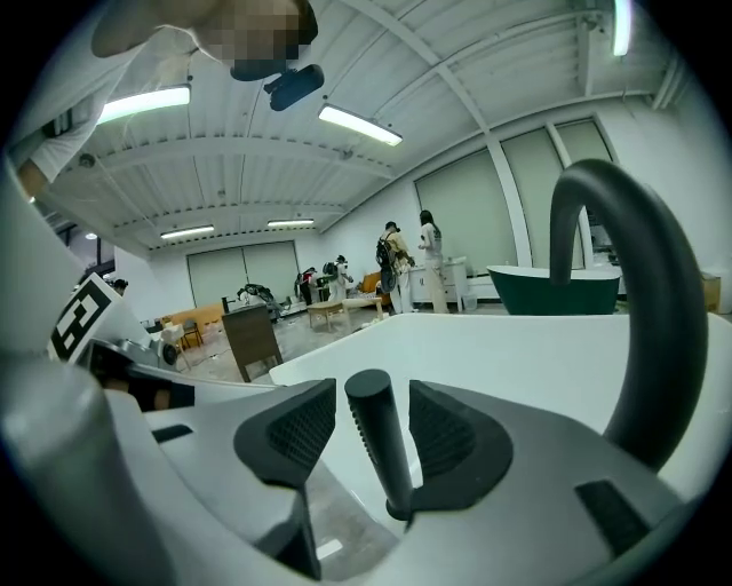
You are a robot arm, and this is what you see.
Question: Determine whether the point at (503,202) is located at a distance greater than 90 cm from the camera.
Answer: yes

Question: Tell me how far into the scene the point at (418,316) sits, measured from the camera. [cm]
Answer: about 88 cm

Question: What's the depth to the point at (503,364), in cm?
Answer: about 54 cm

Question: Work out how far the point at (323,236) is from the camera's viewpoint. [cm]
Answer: about 521 cm

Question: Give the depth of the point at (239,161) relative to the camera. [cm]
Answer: about 184 cm

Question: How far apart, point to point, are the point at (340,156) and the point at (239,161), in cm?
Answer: about 156 cm

